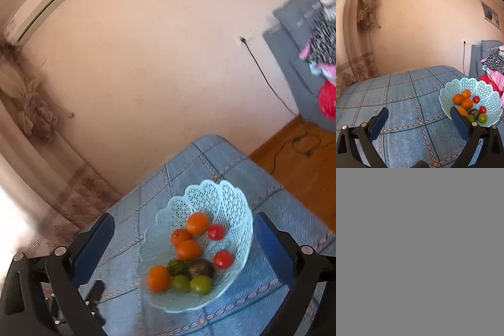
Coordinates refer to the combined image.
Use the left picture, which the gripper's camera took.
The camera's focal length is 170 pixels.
The depth of the point at (91,57) is 37 inches.
The nearer to the camera, of the point at (85,191) and the point at (148,26), is the point at (148,26).
Comparing the point at (113,288) and the point at (59,93), the smaller distance from the camera belongs to the point at (113,288).
The image puts the point at (315,84) at a depth of 31 inches.
